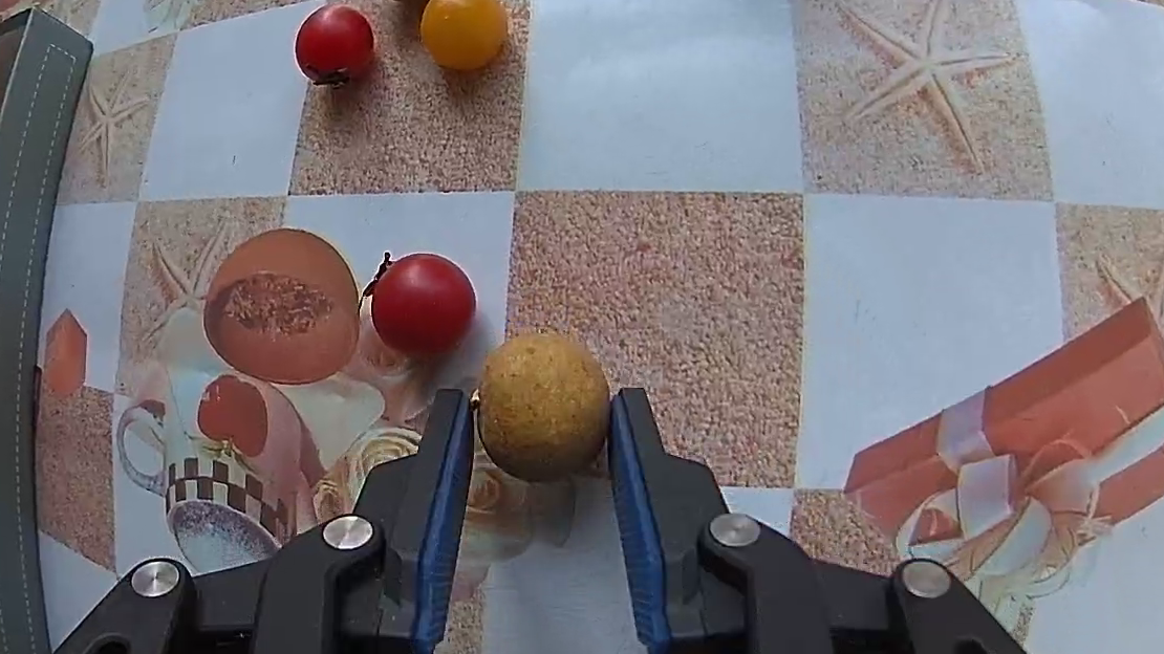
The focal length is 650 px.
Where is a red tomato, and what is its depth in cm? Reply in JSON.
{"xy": [423, 304], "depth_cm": 13.3}
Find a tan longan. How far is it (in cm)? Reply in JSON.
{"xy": [543, 406], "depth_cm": 11.0}
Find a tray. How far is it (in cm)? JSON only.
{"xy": [14, 288], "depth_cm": 18.0}
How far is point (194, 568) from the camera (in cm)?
15.6
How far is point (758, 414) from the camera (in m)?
0.128
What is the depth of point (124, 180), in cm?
19.1
